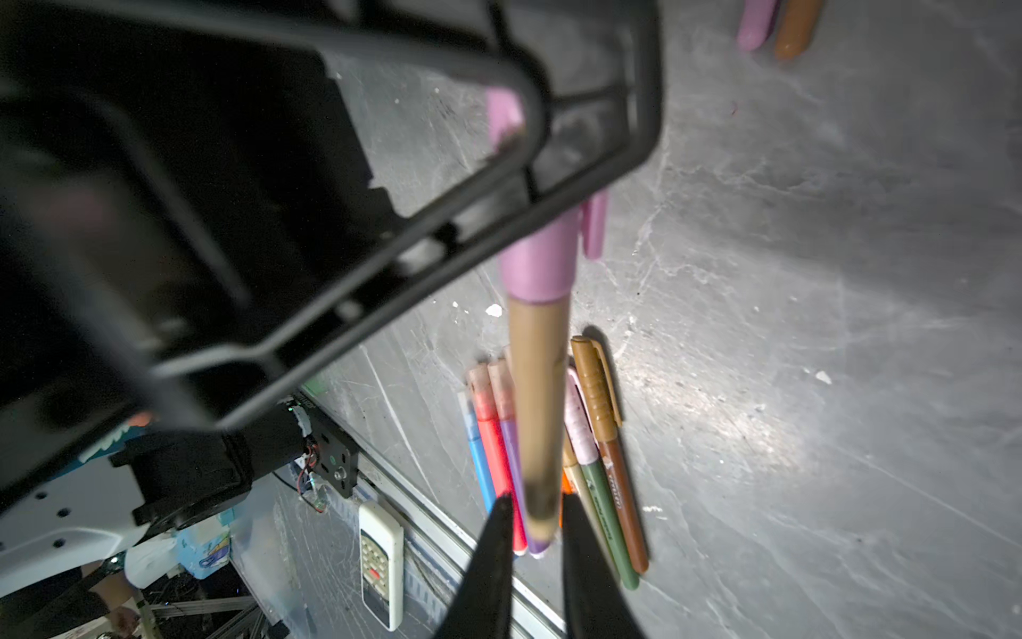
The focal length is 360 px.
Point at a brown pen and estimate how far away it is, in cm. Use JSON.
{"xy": [591, 360], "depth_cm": 19.9}
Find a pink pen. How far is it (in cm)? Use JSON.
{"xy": [537, 260], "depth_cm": 5.8}
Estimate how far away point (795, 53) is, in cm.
13.1
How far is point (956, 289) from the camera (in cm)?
12.6
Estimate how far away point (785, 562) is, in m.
0.176
